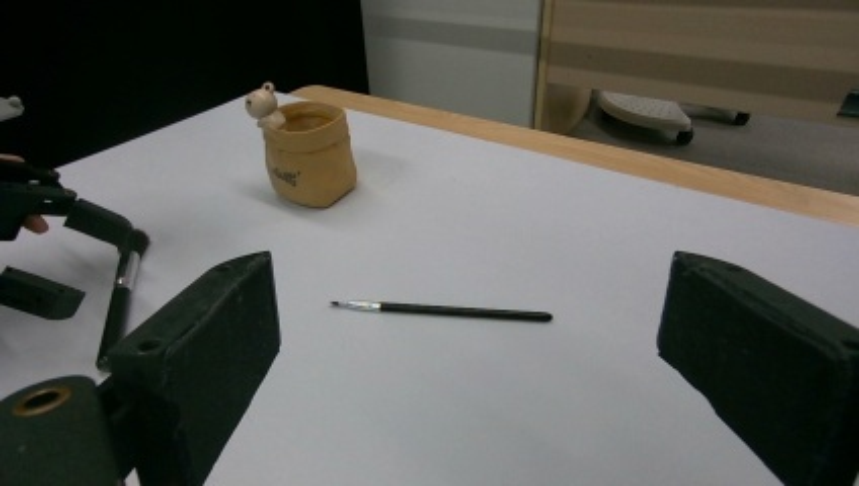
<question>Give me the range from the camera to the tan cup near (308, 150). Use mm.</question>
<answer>375 mm</answer>
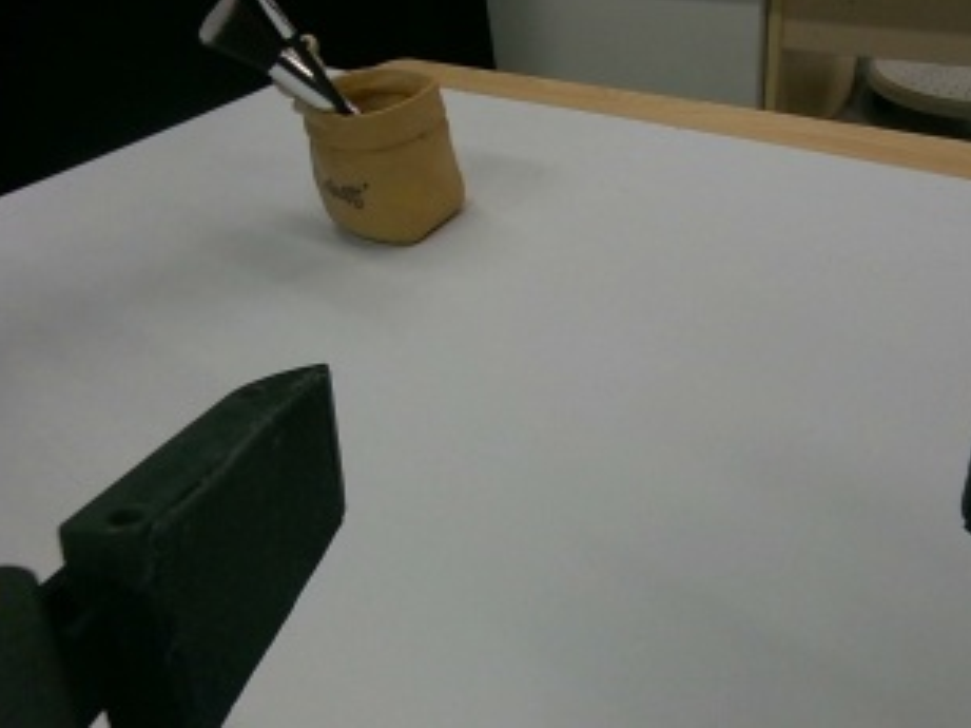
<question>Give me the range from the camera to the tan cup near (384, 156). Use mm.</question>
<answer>357 mm</answer>
